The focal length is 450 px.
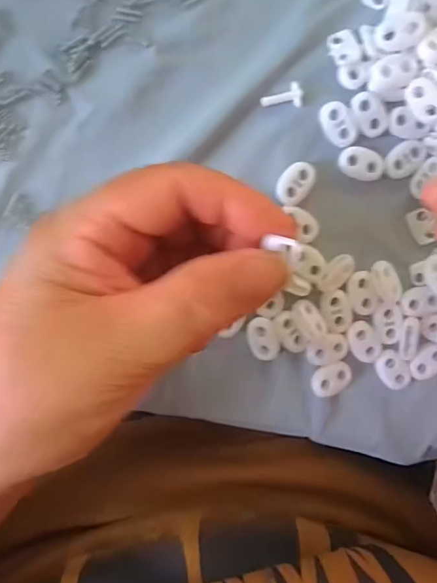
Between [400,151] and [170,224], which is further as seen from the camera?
[400,151]

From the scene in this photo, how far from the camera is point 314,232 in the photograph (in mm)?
218

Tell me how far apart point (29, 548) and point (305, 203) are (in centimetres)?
21.8

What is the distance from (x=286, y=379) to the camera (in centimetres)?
23.6

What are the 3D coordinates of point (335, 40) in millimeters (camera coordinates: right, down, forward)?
(56, -120, 200)

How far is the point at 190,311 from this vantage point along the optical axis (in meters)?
0.129

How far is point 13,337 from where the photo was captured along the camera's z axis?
13.0cm

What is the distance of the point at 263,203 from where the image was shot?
0.138 meters

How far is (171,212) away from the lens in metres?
0.135

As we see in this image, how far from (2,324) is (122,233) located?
42 millimetres

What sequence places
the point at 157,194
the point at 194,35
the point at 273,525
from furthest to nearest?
1. the point at 273,525
2. the point at 194,35
3. the point at 157,194

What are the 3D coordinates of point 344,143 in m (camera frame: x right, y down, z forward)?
(0.061, -0.072, 0.210)

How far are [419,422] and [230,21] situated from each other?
0.228 m

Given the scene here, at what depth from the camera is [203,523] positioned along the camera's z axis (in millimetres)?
223

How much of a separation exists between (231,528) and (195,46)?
0.738 feet

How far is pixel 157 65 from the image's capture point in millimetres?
198

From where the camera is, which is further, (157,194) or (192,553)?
(192,553)

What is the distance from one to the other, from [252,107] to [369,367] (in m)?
0.144

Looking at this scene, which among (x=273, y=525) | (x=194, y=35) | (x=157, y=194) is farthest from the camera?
(x=273, y=525)

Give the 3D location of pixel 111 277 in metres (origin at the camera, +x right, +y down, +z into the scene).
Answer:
(-0.032, -0.005, 0.135)

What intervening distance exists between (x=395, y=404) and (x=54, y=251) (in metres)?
0.195

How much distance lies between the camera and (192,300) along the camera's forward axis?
0.129m
